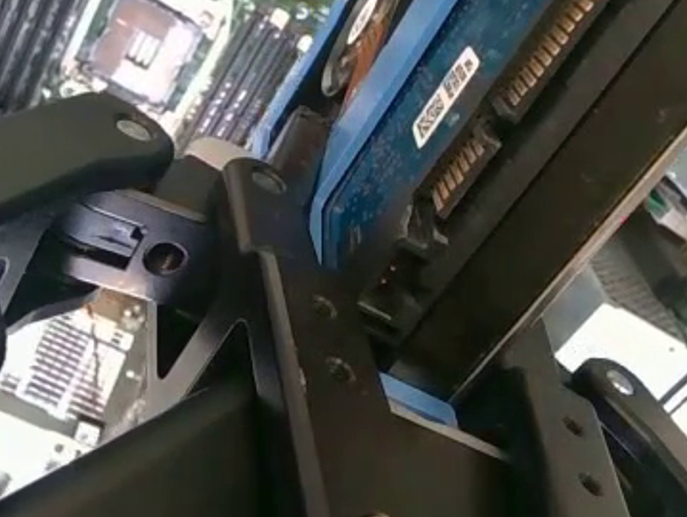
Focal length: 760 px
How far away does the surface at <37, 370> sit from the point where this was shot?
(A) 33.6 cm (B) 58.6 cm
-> B
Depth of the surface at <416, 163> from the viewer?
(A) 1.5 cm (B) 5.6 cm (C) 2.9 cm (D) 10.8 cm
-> D
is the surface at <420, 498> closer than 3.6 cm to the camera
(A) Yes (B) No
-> B
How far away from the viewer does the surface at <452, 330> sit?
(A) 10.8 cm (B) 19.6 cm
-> A
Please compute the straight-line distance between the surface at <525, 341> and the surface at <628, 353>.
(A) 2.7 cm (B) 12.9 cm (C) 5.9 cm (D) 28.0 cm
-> D
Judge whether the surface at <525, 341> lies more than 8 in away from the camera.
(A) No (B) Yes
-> A
